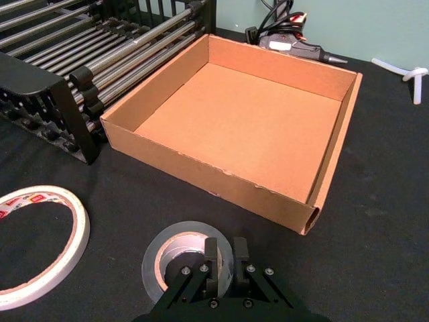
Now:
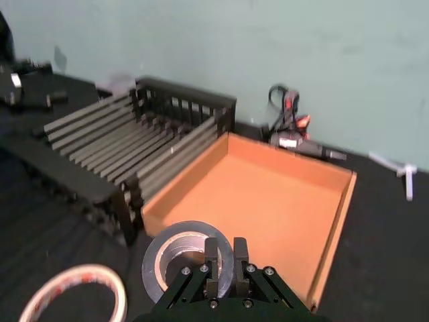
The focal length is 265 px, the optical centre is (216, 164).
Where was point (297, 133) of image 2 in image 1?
[292, 34]
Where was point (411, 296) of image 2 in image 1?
[420, 200]
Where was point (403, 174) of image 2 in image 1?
[411, 77]
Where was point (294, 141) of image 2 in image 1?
[288, 44]
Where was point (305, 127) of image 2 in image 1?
[300, 26]
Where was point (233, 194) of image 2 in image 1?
[216, 104]
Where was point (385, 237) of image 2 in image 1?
[391, 144]
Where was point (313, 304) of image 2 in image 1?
[314, 210]
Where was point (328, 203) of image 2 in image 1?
[326, 111]
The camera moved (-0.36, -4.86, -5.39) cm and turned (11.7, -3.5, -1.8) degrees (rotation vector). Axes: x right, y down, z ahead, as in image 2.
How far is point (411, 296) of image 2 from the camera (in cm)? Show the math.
Match in image 1: (420, 200)
Lens distortion: small
With the camera's turn undone = (420, 200) rotated by (-11.7, 3.5, 1.8) degrees = (457, 269)
Disparity in x = 457 − 411 = 46 px
Pixels from centre = 457 − 216 = 241 px
Depth = (focal length × move right − pixels from centre × move ahead) ÷ disparity = (265 × (-0.36) − 241 × (-5.39)) ÷ 46 = (-95.4 − (-1298.99)) ÷ 46 = 1203.59 ÷ 46 = 26.2 cm
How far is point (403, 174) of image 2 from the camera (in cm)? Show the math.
Match in image 1: (411, 77)
Lens distortion: small
With the camera's turn undone = (411, 77) rotated by (-11.7, 3.5, 1.8) degrees = (430, 138)
Disparity in y = 138 − 174 = -36 px
Pixels from centre = 138 − 164 = -26 px
Depth = (focal length × move down − pixels from centre × move ahead) ÷ disparity = (265 × (-4.86) − (-26) × (-5.39)) ÷ (-36) = (-1287.9 − 140.14) ÷ (-36) = -1428.04 ÷ (-36) = 39.7 cm
